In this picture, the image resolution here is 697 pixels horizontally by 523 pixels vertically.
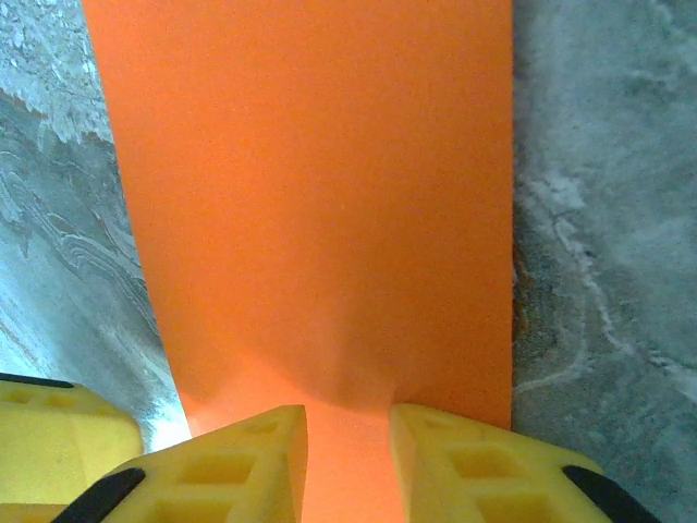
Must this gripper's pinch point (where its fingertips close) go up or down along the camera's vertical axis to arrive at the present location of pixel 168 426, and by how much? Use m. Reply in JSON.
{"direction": "down", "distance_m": 0.025}

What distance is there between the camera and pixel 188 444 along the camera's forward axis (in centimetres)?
7.2

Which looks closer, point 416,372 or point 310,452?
point 416,372

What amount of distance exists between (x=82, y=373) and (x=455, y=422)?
17.0 cm

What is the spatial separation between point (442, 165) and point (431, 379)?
4.2cm

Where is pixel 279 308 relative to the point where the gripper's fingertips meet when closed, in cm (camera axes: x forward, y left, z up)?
(0.6, 1.7, 2.5)

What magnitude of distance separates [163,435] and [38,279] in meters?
0.08

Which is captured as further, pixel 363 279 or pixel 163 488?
pixel 363 279

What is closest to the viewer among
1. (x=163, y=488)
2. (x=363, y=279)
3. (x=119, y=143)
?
(x=163, y=488)

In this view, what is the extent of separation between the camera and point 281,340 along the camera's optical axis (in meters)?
0.10

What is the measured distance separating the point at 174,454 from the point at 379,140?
0.202 feet

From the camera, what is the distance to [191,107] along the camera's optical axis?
91 mm

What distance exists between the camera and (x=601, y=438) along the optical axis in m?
0.07

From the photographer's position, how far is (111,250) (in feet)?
0.43

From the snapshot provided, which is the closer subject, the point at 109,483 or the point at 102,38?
the point at 109,483

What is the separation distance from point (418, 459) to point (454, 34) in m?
0.07

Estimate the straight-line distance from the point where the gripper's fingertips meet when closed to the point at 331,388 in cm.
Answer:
1.0

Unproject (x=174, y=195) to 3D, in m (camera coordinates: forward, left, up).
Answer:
(0.105, 0.043, 0.016)

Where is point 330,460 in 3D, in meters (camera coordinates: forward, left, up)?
(0.109, 0.005, -0.051)

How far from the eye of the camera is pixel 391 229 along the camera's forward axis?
76 millimetres

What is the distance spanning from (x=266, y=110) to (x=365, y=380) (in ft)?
0.20

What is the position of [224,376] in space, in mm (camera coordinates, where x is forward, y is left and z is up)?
(121, 36, -33)

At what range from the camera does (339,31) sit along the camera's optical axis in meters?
0.07

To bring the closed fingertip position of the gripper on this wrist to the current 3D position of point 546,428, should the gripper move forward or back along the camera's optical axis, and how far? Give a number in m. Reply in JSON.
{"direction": "back", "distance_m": 0.018}

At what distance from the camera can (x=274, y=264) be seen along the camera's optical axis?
0.10 metres

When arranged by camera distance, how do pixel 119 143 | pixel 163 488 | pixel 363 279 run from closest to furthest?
pixel 163 488
pixel 363 279
pixel 119 143

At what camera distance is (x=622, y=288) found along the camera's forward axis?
0.06m
